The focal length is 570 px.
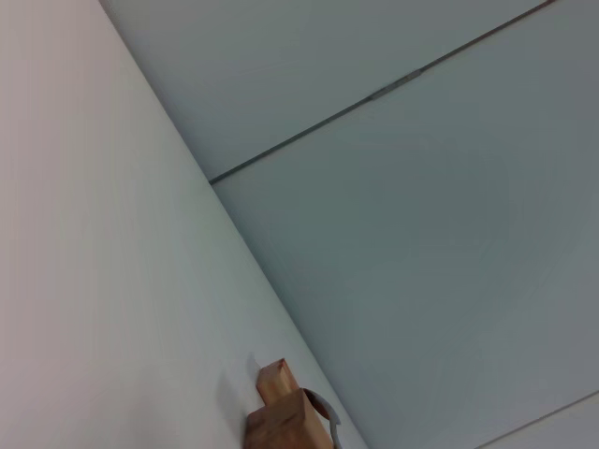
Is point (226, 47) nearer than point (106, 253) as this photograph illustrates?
No

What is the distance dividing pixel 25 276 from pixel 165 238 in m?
0.13

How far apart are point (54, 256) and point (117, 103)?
182 mm

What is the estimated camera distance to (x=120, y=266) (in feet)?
0.70

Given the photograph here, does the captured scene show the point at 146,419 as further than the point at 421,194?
No

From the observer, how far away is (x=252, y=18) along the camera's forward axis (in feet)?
1.49

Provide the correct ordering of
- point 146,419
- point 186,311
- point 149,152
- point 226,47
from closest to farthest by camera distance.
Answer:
point 146,419, point 186,311, point 149,152, point 226,47

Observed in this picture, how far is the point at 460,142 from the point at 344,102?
0.11 metres

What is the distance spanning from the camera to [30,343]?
5.42 inches

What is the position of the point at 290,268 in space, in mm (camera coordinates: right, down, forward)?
(-2, 40, 537)

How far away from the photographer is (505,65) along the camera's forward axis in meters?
0.49

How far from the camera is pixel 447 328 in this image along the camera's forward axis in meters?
0.57

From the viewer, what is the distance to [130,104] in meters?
0.36

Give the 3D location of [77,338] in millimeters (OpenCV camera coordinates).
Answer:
(-60, 31, 159)

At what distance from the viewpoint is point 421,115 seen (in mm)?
495

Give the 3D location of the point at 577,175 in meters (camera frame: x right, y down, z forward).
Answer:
(0.260, -0.048, 0.529)

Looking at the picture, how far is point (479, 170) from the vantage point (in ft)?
1.70

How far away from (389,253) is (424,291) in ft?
0.18

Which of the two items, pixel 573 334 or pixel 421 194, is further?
pixel 573 334

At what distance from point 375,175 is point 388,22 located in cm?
12.8

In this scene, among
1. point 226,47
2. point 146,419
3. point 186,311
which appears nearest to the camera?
point 146,419

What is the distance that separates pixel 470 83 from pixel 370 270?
0.622ft

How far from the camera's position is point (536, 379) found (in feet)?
1.98
